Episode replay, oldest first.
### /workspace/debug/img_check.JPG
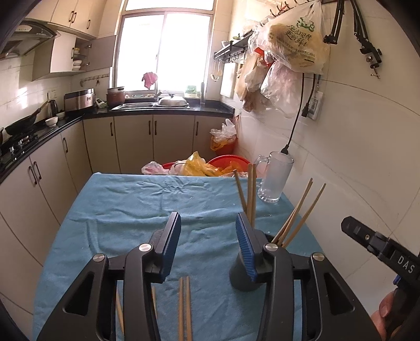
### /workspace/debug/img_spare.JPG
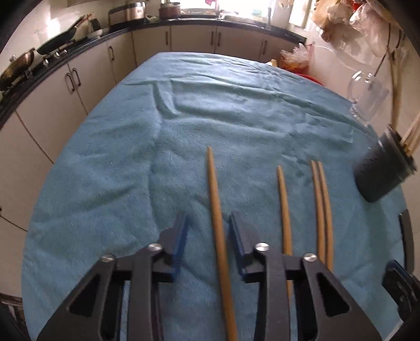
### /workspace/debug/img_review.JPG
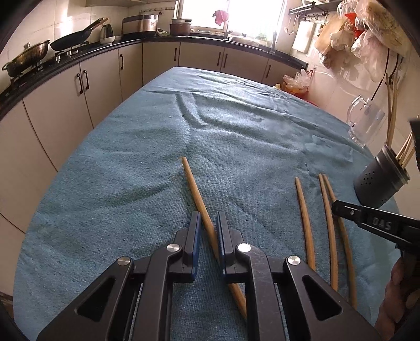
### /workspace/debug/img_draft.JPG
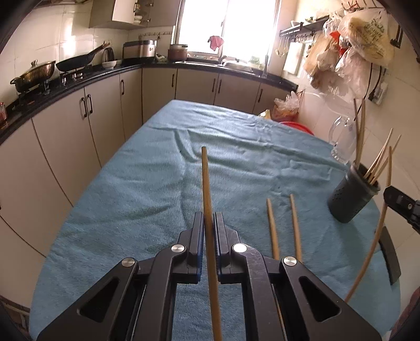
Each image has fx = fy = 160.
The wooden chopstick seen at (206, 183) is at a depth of 14.6cm.
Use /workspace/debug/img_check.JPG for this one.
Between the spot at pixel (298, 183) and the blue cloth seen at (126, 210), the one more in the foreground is the blue cloth seen at (126, 210).
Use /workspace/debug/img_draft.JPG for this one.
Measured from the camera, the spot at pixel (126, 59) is 108.1cm away.
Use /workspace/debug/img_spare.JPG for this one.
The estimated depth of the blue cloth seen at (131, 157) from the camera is 15.5cm.
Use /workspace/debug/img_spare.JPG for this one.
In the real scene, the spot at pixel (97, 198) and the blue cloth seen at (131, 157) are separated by 5.5cm, point to point.
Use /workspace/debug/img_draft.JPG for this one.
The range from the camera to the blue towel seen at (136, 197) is 20.5cm.
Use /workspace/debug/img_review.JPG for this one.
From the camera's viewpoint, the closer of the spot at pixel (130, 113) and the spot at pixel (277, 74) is the spot at pixel (130, 113).
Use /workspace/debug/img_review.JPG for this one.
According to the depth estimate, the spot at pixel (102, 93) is 80.3cm from the camera.
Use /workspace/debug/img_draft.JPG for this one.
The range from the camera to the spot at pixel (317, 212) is 24.0cm.
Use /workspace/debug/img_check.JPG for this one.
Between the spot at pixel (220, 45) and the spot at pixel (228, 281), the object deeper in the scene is the spot at pixel (220, 45).
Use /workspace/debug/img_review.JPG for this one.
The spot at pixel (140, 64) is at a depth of 110.7cm.
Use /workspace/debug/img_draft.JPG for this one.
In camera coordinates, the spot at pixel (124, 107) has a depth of 113.4cm.
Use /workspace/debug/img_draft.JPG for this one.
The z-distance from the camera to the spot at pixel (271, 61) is 139.0cm.
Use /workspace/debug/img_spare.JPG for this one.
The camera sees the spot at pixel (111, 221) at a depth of 11.7cm.
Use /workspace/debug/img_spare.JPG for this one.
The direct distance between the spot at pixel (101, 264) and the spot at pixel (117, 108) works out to 21.6cm.
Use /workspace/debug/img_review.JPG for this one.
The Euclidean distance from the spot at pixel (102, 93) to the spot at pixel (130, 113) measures 94.7cm.
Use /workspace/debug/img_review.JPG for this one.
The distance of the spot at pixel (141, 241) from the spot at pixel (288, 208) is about 14.0cm.
